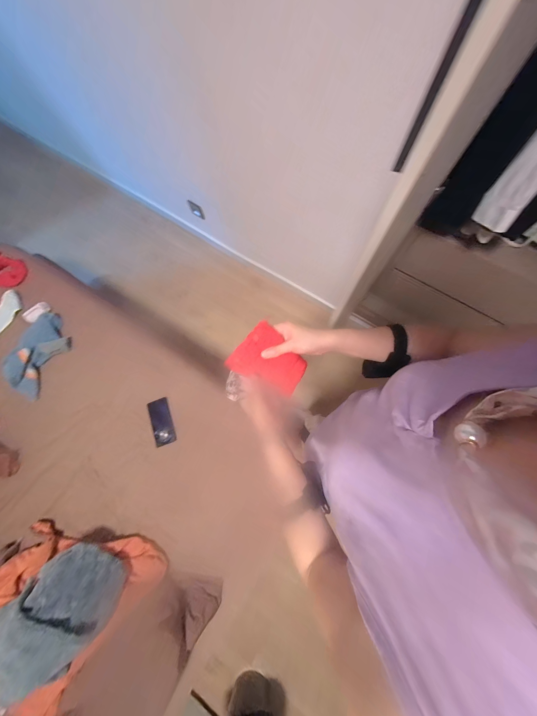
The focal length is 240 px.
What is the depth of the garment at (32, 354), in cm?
92.2
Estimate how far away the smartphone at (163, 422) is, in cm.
87.2
